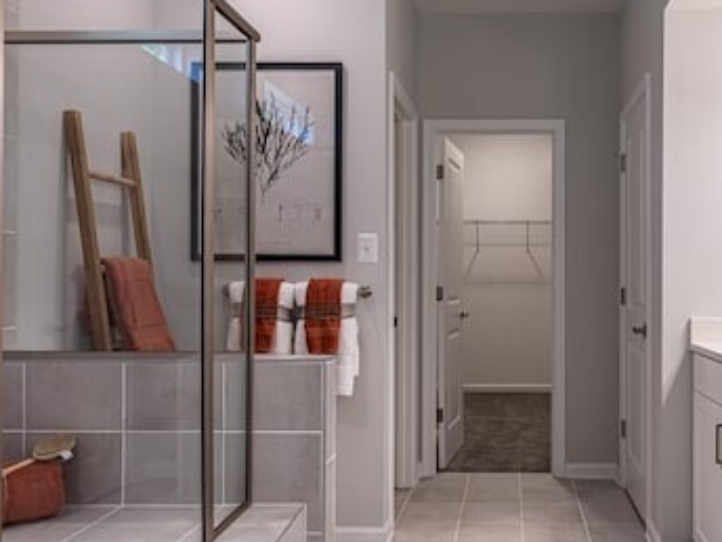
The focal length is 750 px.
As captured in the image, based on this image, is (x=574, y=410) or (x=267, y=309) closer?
(x=267, y=309)

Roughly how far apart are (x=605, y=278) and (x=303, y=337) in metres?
1.91

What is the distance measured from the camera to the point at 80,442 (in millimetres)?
1709

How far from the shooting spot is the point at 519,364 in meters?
7.11

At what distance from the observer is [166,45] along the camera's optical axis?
1.86 meters

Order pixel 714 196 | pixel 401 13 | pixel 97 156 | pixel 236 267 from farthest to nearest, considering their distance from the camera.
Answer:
pixel 401 13
pixel 714 196
pixel 236 267
pixel 97 156

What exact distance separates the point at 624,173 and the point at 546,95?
2.18ft

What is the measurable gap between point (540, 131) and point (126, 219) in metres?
2.91

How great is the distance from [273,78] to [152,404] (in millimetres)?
1752

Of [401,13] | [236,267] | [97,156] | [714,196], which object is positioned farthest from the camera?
[401,13]

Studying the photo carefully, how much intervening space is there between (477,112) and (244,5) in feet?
4.87

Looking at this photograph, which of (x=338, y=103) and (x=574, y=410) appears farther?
(x=574, y=410)

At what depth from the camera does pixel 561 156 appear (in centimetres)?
407

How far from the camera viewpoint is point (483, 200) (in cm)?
724

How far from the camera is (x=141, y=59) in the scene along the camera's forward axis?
6.00 feet

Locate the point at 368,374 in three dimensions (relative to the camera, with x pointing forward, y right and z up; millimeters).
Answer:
(3168, 40, -434)

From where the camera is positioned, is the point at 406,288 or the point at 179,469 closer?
the point at 179,469

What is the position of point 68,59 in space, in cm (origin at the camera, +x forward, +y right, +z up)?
(169, -61, 45)

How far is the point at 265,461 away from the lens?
2.23 metres

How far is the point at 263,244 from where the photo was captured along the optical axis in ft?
10.5

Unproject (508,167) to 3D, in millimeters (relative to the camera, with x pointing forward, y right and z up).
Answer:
(7171, 1452, 1018)

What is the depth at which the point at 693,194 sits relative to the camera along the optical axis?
9.03 ft

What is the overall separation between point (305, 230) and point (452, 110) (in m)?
1.47
